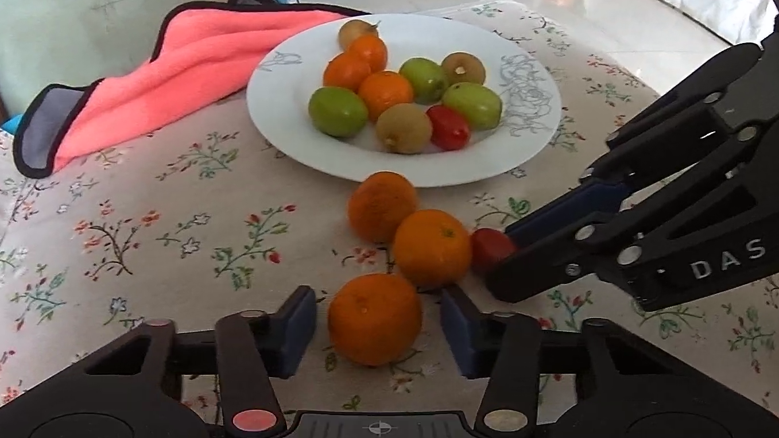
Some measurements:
To make 'the green fruit @ x=477, y=102 is ___ the camera than the orange @ x=375, y=312' true, which would you put in the blank, farther from or closer to?
Farther from.
When rendering a z-buffer whose values increase with distance from the camera, which has the smaller value, the green fruit @ x=477, y=102 or the orange @ x=375, y=312?
The orange.
